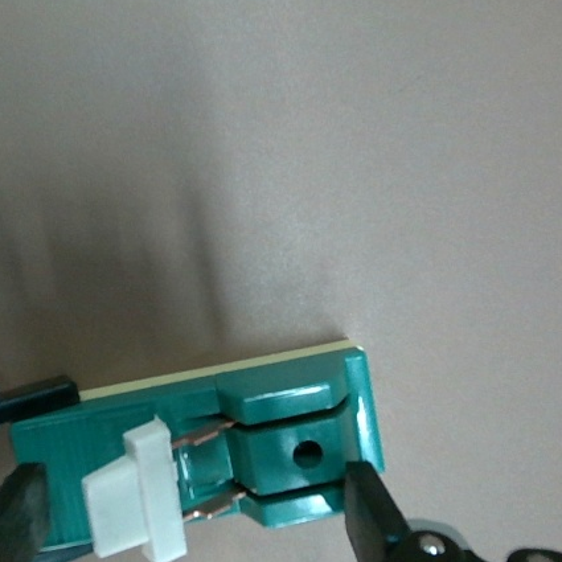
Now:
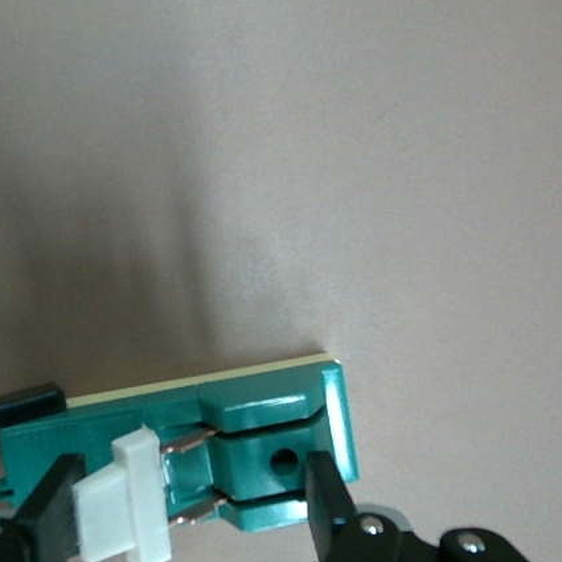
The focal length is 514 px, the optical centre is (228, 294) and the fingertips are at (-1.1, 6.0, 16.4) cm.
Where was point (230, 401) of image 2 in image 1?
[250, 391]
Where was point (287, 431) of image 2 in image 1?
[310, 423]
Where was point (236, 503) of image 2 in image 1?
[257, 497]
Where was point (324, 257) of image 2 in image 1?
[344, 239]
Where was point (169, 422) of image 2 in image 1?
[187, 414]
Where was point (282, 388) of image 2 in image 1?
[304, 377]
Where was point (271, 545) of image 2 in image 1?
[294, 540]
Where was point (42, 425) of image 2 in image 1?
[56, 418]
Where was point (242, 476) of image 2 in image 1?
[263, 469]
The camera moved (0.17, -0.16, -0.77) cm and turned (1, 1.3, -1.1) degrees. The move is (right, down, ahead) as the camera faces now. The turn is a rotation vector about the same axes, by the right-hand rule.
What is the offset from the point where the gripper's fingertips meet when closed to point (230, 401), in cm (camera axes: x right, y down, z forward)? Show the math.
Match in image 1: (250, 391)
Lens distortion: small
Without the rotation = (250, 391) rotated by (-1, -1.3, 1.1) degrees = (236, 401)
Disparity in x = 236 − 230 = 6 px, too small to triangulate
Depth by eye ≈ 16.2 cm
Right of the camera = (x − centre x) × depth ÷ focal length = (230 − 228) × 16.2 ÷ 514 = 0.1 cm
Down from the camera = (y − centre y) × depth ÷ focal length = (401 − 294) × 16.2 ÷ 514 = 3.4 cm
Offset = (right, down, depth) − fingertips = (0.1, 3.4, 16.2) − (-1.1, 6.0, 16.4) = (1.2, -2.6, -0.2) cm
Is that point where the fingertips would close? no
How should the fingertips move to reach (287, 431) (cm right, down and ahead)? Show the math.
Match in image 1: (310, 423)
Lens distortion: small
Without the rotation = (310, 423) rotated by (-1, -1.3, 1.1) degrees = (296, 434)
Disparity in x = 296 − 287 = 9 px, too small to triangulate
Depth by eye ≈ 15.8 cm
Right of the camera = (x − centre x) × depth ÷ focal length = (287 − 228) × 15.8 ÷ 514 = 1.8 cm
Down from the camera = (y − centre y) × depth ÷ focal length = (431 − 294) × 15.8 ÷ 514 = 4.2 cm
Offset = (right, down, depth) − fingertips = (1.8, 4.2, 15.8) − (-1.1, 6.0, 16.4) = (2.9, -1.8, -0.6) cm
Is that point where the fingertips would close? maybe
